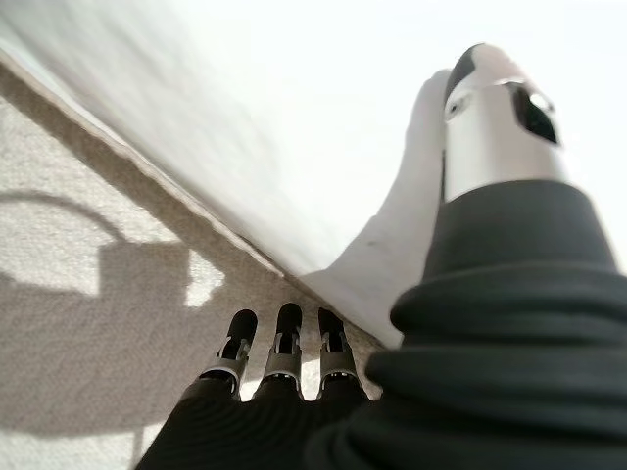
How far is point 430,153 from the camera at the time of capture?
0.363 feet

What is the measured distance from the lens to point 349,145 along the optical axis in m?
0.108

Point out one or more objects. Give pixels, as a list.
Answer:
- cloth [245,117]
